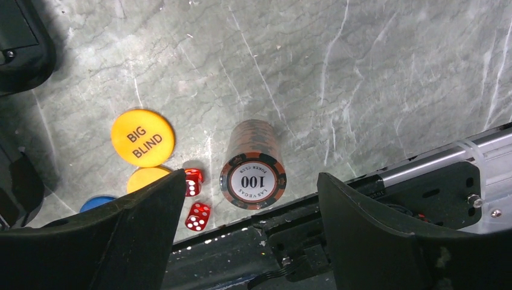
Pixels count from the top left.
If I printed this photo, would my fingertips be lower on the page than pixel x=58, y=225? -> no
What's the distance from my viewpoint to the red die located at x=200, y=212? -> about 9.0 inches
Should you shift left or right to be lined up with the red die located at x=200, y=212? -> left
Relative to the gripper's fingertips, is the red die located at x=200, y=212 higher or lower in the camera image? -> lower
